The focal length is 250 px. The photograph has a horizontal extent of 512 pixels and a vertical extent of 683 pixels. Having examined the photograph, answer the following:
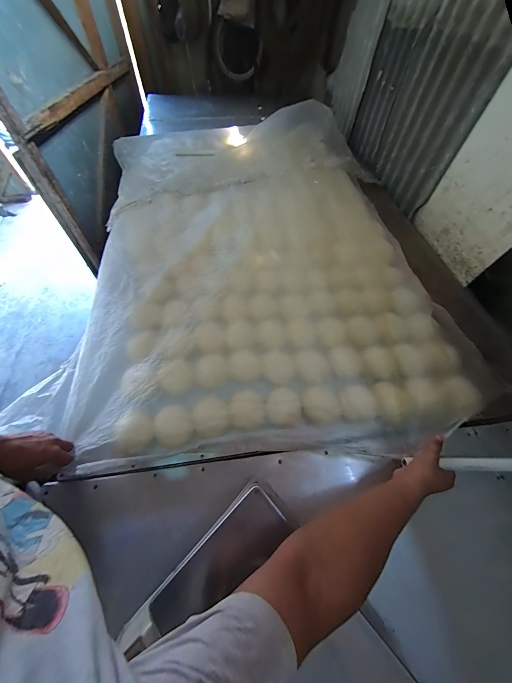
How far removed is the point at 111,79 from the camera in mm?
1461

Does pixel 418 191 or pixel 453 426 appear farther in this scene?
pixel 418 191

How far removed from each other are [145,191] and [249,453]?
109.6 centimetres

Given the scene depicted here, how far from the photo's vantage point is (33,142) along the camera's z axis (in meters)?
1.12

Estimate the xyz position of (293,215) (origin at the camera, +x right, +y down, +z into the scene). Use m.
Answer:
(0.129, -0.450, 0.842)

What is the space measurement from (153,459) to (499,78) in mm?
1405

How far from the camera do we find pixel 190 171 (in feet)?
3.17

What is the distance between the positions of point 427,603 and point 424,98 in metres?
1.58

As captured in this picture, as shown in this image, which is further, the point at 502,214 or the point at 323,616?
the point at 502,214

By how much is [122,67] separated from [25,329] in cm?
191.1

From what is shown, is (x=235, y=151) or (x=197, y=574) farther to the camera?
(x=235, y=151)

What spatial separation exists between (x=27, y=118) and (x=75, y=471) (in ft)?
5.21

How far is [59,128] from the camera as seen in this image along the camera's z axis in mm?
1246

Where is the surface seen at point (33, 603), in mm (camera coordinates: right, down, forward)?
(-213, 247, 246)

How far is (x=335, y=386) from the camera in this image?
60.7 cm

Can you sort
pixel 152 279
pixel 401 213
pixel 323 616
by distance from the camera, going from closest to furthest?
pixel 323 616 < pixel 152 279 < pixel 401 213

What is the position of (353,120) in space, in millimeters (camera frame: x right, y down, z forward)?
(590, -1350, 1420)

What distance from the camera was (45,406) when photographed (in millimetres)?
623

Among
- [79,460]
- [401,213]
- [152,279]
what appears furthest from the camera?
[401,213]

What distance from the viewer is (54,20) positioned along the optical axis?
106.9cm

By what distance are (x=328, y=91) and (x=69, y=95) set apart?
5.550 ft

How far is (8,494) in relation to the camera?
0.39 metres

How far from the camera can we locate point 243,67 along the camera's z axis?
1.89 metres
